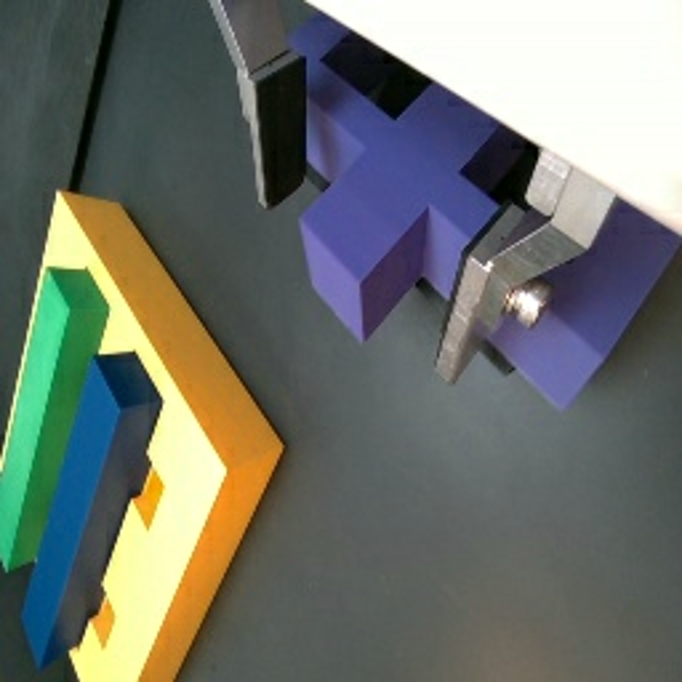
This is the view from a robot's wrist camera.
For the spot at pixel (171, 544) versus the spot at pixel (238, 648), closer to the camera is the spot at pixel (171, 544).
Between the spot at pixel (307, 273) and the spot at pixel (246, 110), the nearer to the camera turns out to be the spot at pixel (246, 110).
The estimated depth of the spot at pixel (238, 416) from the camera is 26.5 cm.
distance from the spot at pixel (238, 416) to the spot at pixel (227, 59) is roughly 18.8 cm
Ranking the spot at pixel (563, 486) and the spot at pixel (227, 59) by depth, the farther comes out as the spot at pixel (227, 59).
